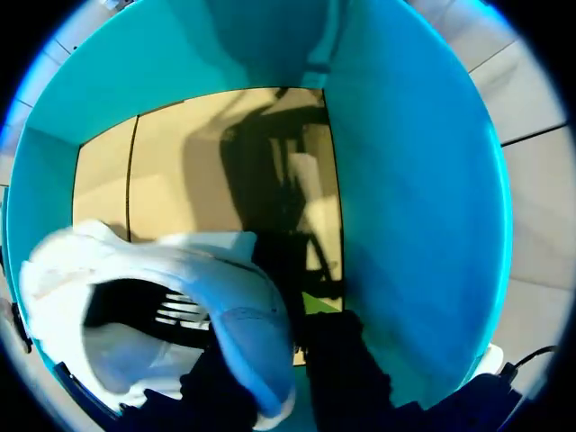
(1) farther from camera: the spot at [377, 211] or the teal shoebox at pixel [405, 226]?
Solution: The spot at [377, 211] is the farther one.
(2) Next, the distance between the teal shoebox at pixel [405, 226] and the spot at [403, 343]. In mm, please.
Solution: approx 60 mm
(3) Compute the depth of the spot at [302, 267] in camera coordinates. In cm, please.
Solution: The depth is 15.7 cm.
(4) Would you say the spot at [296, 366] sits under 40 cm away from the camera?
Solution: yes
